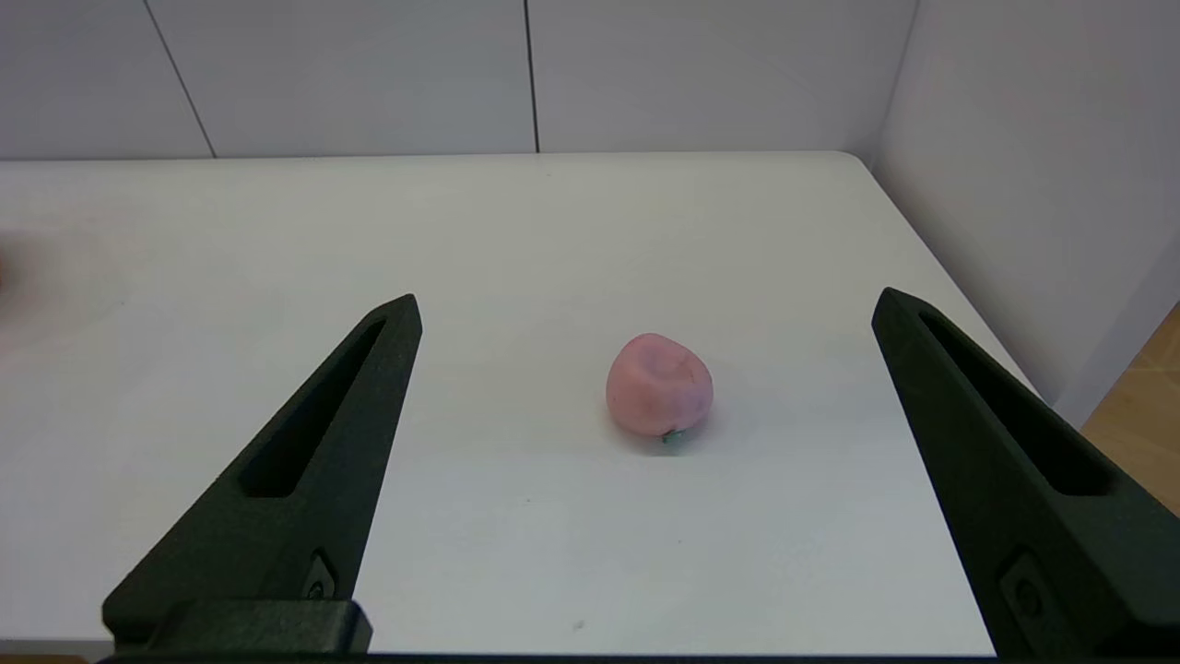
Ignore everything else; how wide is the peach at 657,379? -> approximately 58 millimeters
